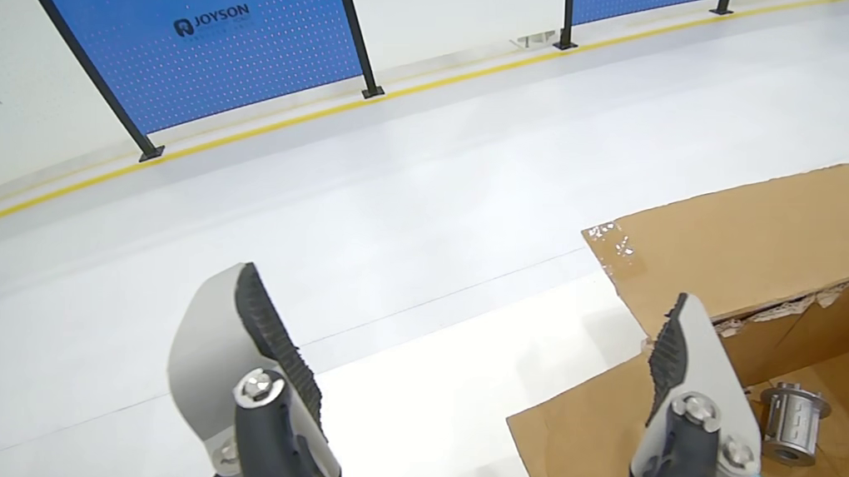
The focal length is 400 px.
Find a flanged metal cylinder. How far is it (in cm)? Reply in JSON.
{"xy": [793, 424], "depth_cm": 34.5}
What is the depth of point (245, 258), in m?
1.70
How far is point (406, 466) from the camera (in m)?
0.39
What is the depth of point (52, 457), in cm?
118.7
